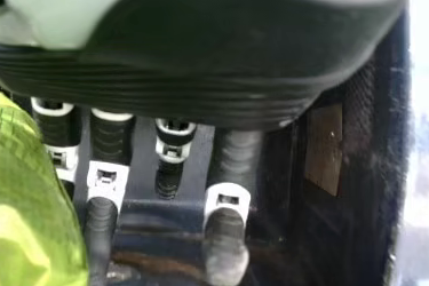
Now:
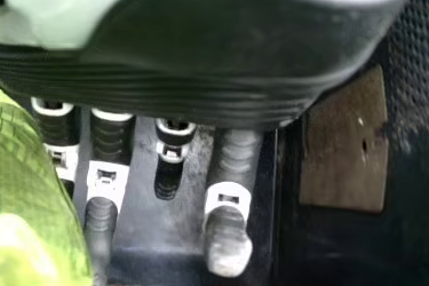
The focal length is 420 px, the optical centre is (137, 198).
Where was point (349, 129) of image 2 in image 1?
[328, 137]
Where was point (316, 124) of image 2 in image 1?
[314, 122]
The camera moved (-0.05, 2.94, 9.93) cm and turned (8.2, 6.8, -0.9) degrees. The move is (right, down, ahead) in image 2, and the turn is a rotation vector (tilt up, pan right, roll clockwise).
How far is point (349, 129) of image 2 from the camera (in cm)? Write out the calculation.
Match in image 1: (328, 137)
Lens distortion: too large to triangulate
Estimated depth ≈ 16.9 cm
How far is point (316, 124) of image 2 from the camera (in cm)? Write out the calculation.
Match in image 1: (314, 122)
Lens distortion: too large to triangulate
Estimated depth ≈ 21.6 cm
